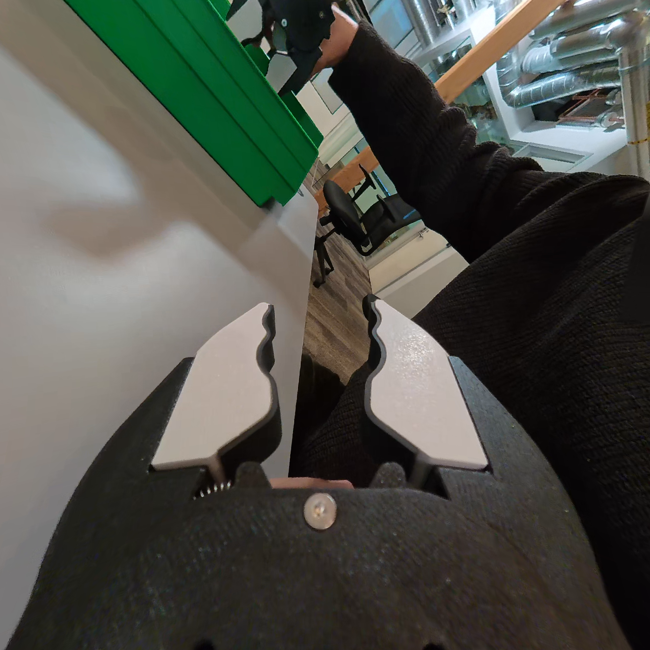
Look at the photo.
[request] Tell me how far it is between the surface at [503, 130] and the wood floor seen at [334, 316]. Use millimetres. Leave out the unit.
[reply] 3613
[request] Tell me how far it is between the white table seen at [88, 281] and the green bin seen at [211, 91]. Use millimetres. Leave out the unit.
[reply] 258
[request] Tell me how far it is between the surface at [472, 320] and the surface at [439, 175]. Use millimetres. Leave out the unit.
[reply] 223
[request] Tell me how far it is between the surface at [329, 299] and the surface at [607, 94]. Use millimetres. Leave out the unit.
[reply] 3270
[request] Tell me how far it is between the surface at [220, 260] and the surface at [407, 442]. Use millimetres. Leave out the unit.
[reply] 217
[request] Depth to the white table seen at [88, 281], please. Use millimetres. Leave out the unit.
[reply] 138
[request] Say the depth of the surface at [472, 320]. Use millimetres. Leave out the unit.
[reply] 282
